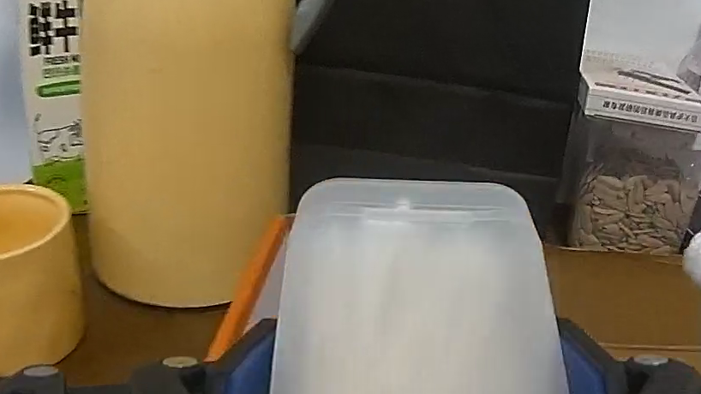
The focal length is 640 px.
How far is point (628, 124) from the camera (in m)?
0.45
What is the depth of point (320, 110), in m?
0.50
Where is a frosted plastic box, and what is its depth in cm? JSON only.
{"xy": [419, 389], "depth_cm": 10.7}
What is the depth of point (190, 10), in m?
0.32
